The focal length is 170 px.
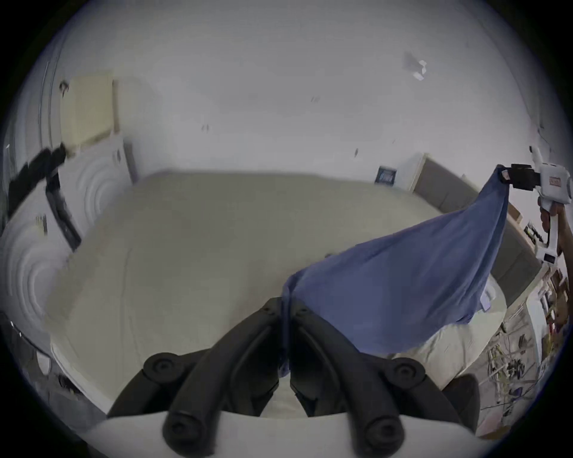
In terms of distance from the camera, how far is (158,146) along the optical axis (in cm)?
82.8

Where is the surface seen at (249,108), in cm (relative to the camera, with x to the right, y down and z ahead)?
(-21.2, -69.0, 78.6)

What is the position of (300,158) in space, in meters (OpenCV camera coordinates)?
(0.086, -0.451, 1.006)

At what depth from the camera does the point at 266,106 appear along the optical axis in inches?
31.18

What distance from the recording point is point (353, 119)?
859mm

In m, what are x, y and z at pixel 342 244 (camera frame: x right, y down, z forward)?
(0.184, 0.050, 0.545)

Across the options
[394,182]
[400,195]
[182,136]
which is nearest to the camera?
[182,136]

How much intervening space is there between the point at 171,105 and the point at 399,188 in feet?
5.544

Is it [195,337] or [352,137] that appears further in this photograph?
[352,137]

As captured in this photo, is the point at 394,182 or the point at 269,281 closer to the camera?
the point at 269,281

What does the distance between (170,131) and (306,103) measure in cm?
85.6

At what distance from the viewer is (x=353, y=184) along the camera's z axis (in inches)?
39.75

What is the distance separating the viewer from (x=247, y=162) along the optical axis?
39.00 inches

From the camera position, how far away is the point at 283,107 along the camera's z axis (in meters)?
0.803

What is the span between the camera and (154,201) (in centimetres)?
63.4

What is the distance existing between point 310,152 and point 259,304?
0.933 metres

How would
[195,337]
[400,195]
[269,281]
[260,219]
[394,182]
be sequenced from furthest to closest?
[394,182], [400,195], [260,219], [269,281], [195,337]

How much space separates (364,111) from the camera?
32.25 inches

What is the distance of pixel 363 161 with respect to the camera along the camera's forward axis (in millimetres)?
1040

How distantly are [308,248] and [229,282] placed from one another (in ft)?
0.831

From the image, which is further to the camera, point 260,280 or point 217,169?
point 217,169

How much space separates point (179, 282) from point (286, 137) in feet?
3.028

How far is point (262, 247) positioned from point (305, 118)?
80.8cm
